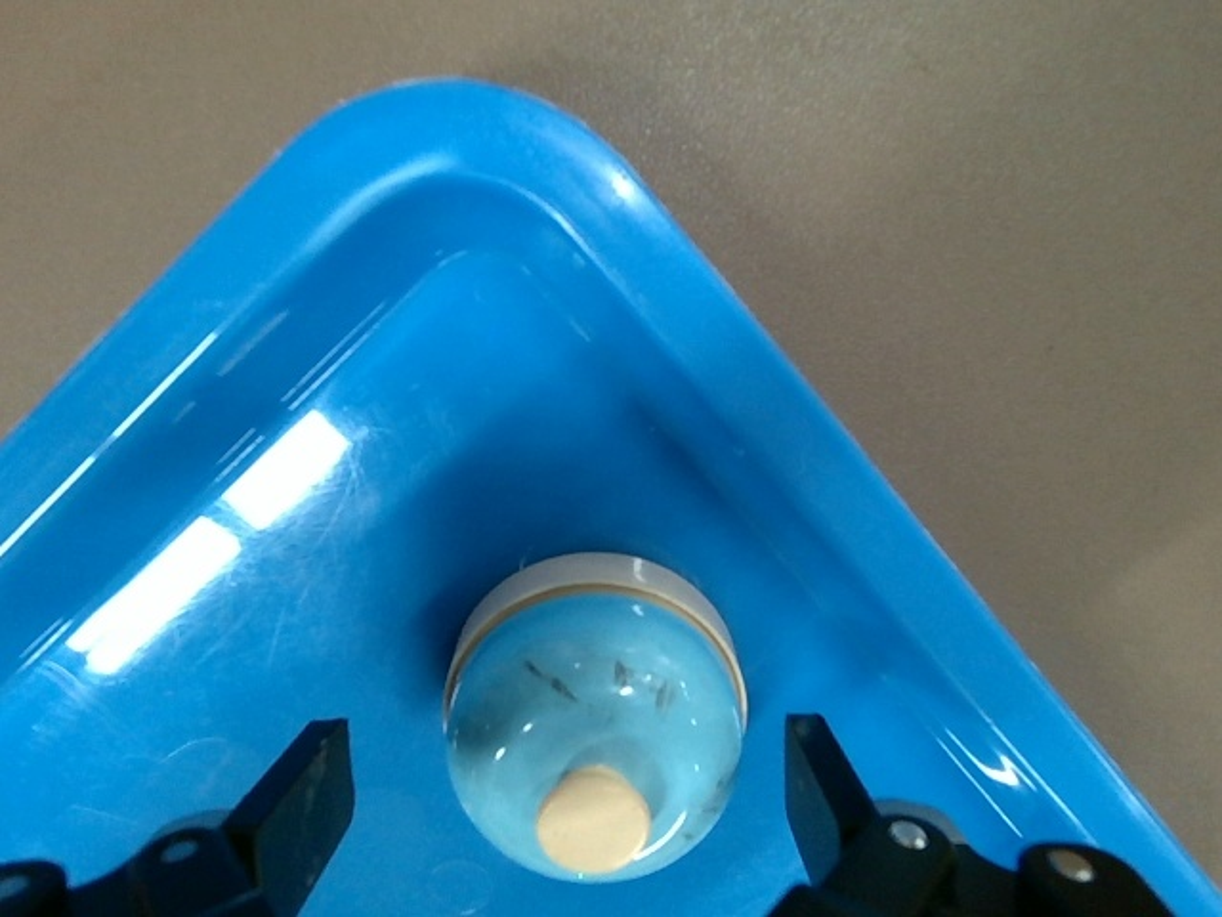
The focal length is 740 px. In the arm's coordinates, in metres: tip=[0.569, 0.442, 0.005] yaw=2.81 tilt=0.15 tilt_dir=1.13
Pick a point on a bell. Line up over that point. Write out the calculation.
Bell: pixel (596, 715)
Where the gripper would land: (566, 730)
Error right in the picture ≈ 0.008 m
Error up in the picture ≈ 0.023 m
Picture right, in the arm's axes = (cos(yaw), sin(yaw)) = (cos(2.81), sin(2.81)) = (-0.946, 0.326)
Picture up, in the arm's axes = (-sin(yaw), cos(yaw)) = (-0.326, -0.946)
Move = error right · picture right + error up · picture up = 0.008 · (-0.946, 0.326) + 0.023 · (-0.326, -0.946) = (-0.015, -0.019) m
Goal = tip + move = (0.569, 0.442) + (-0.015, -0.019) = (0.554, 0.423) m
Length of the move = √((-0.015)² + (-0.019)²) = 0.024 m
Lined up already (within 0.02 m)? 0.024 ≥ 0.02, so no
